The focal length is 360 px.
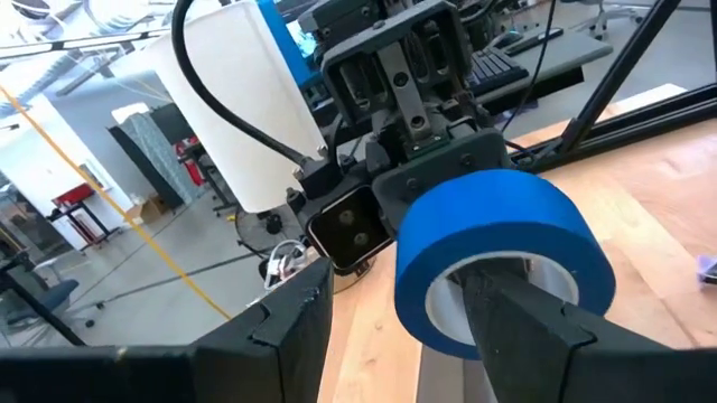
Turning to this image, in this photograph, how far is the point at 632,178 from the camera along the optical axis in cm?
48.4

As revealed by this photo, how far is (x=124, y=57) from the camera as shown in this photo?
496.6 cm

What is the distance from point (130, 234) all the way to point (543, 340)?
23.207 ft

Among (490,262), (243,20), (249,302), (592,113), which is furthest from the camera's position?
(249,302)

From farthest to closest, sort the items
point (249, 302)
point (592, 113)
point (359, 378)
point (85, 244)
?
point (85, 244), point (249, 302), point (592, 113), point (359, 378)

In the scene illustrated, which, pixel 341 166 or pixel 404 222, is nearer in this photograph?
pixel 404 222

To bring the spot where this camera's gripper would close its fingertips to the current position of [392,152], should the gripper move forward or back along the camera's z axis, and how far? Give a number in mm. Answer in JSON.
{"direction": "forward", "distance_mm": 64}

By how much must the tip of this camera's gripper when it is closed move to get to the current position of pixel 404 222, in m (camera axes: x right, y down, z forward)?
(0.004, -0.014, 0.004)

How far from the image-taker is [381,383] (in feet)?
1.257

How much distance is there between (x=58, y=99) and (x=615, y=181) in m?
6.627

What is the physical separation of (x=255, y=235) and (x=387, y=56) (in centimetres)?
282.0

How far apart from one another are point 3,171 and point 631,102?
688.2cm

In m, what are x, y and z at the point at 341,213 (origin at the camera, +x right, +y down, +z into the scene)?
(-0.011, 0.004, 0.196)

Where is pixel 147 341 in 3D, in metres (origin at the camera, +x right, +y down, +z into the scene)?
(-1.653, 1.055, 2.777)

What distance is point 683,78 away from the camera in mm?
2280

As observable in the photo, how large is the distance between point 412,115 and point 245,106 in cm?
36.1

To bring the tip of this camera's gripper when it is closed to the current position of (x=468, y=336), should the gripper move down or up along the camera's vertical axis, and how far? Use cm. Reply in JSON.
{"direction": "down", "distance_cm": 2.3}

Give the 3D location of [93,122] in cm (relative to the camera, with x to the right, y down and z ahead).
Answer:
(-390.0, -121.0, 522.9)

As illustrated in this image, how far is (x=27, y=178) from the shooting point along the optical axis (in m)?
5.106

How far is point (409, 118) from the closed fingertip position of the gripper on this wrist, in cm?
7.3

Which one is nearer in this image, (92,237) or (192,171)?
(192,171)

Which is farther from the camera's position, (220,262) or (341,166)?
(220,262)

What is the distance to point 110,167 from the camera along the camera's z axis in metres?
5.512

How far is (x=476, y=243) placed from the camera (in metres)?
0.091

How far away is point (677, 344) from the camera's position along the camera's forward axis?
0.288m

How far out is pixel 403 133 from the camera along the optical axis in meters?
0.165

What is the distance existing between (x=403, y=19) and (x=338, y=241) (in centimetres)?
11.4
